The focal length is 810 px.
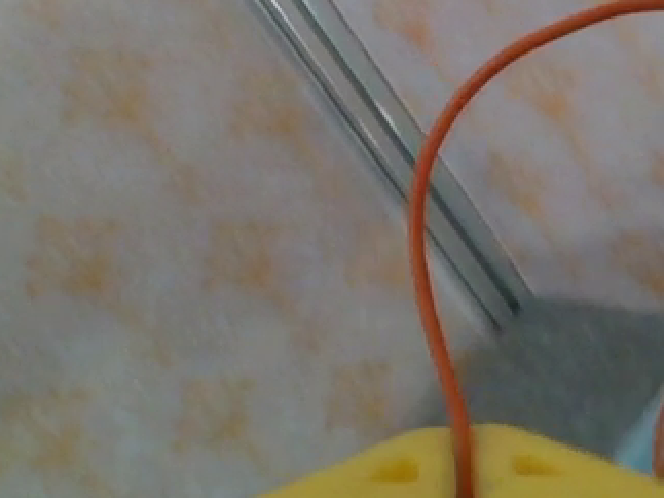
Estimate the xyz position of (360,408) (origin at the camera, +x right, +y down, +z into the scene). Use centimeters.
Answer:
(2.1, 10.4, 54.7)

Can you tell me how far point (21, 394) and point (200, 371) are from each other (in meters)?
0.094

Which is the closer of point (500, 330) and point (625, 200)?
point (625, 200)

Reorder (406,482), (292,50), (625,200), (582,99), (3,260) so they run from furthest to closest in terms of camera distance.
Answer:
(292,50), (3,260), (625,200), (582,99), (406,482)

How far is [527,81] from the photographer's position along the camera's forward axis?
40.4 centimetres

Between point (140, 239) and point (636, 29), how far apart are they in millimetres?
299

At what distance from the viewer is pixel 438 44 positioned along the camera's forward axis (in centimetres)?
44.0

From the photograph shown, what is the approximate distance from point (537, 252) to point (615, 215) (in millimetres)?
99

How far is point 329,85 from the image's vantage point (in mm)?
503

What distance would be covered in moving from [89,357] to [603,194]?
29.6cm

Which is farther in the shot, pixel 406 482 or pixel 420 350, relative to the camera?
pixel 420 350

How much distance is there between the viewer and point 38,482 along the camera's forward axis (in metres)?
0.470

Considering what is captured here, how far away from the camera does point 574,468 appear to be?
0.079 m

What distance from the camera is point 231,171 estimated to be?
1.647ft

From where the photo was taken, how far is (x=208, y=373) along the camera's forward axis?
50.4 cm

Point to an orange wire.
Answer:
(619, 9)

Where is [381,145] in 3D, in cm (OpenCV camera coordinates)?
(3.2, -6.7, 51.9)

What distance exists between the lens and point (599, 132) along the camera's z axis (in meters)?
0.389
